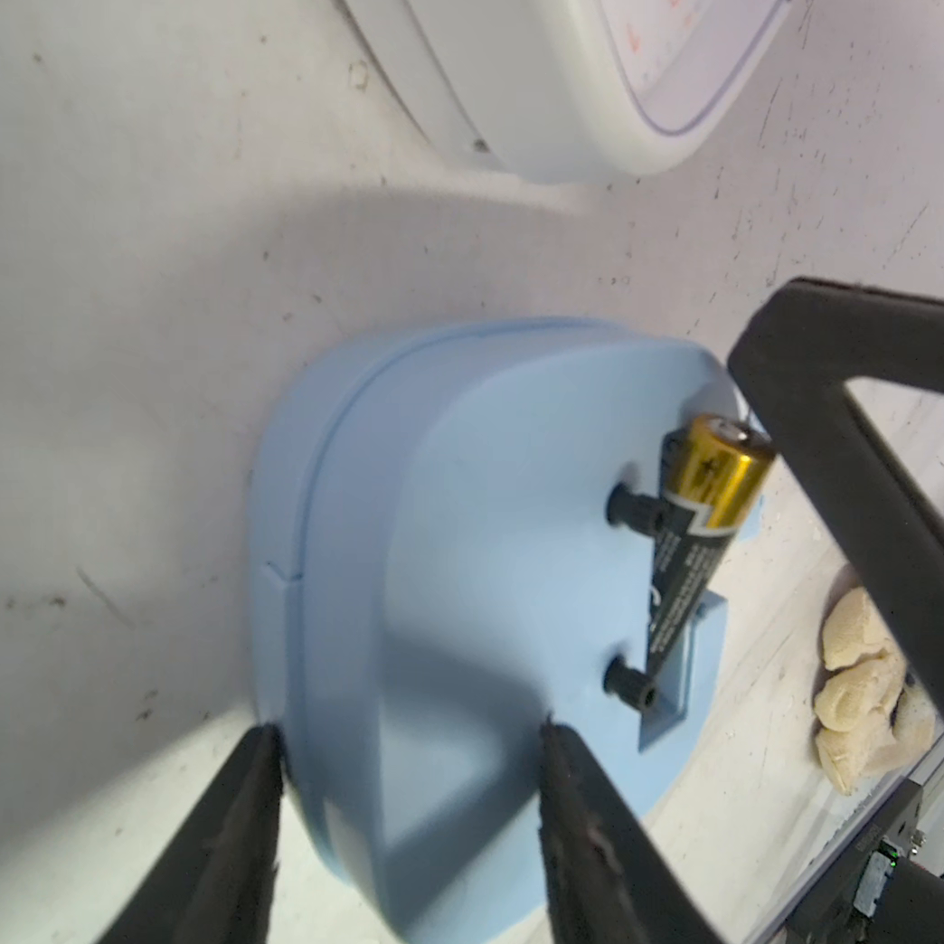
The gripper's remaining advance to be level with the white clock is 2.4 centimeters.
The left-right offset of the white clock with respect to the end effector is 1.9 centimeters to the right.
In tool coordinates, the vertical delta from the gripper's pointing axis to the white clock is 9.5 centimeters up.
